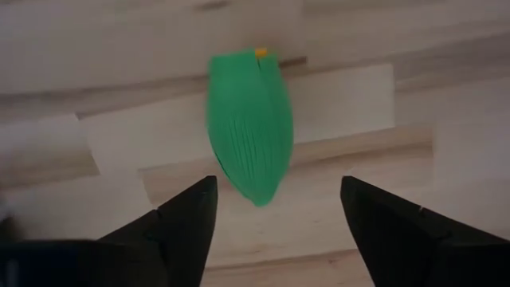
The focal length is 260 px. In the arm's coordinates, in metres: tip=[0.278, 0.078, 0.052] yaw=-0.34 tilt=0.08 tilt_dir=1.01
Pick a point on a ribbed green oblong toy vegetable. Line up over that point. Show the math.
Ribbed green oblong toy vegetable: pixel (249, 103)
Going straight down, the gripper lands at: (276, 172)
Gap right in the image ~ -0.013 m
Gap up in the image ~ 0.036 m
Image right, in the arm's axes = (cos(yaw), sin(yaw)) = (cos(-0.34), sin(-0.34)) = (0.943, -0.333)
Image up, in the arm's axes = (-sin(yaw), cos(yaw)) = (0.333, 0.943)
Move = gap right * image right + gap up * image up = -0.013 * (0.943, -0.333) + 0.036 * (0.333, 0.943) = (0.000, 0.038) m
Goal = tip + move = (0.278, 0.078) + (0.000, 0.038) = (0.278, 0.116) m
Distance to move = sqrt(0.000**2 + 0.038**2) = 0.038 m
Lined up before moving (within 0.02 m)? 0.038 >= 0.02, so no
